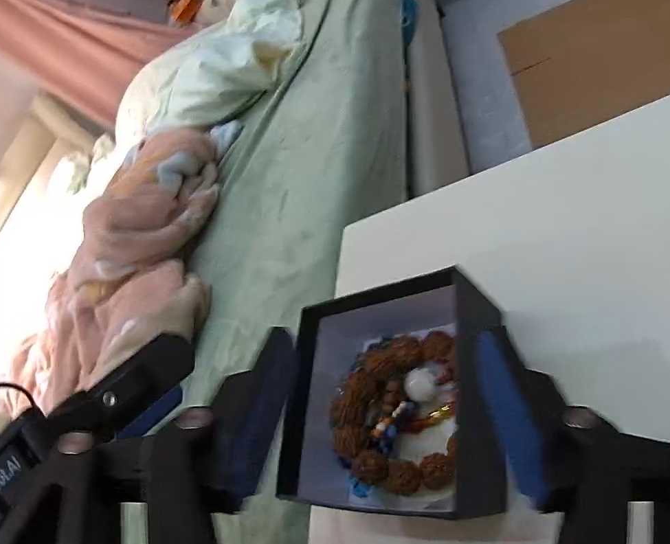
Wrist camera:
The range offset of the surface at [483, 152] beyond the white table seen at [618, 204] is 0.700 m.
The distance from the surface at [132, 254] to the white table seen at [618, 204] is 0.510 m.
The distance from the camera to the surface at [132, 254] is 0.494 m.
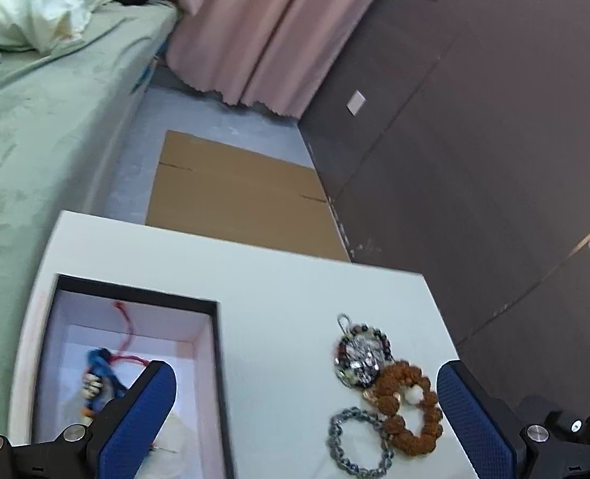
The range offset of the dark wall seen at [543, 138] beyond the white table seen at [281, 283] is 0.262 m.
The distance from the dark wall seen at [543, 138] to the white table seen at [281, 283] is 0.695 m.
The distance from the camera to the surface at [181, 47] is 1.252 m.
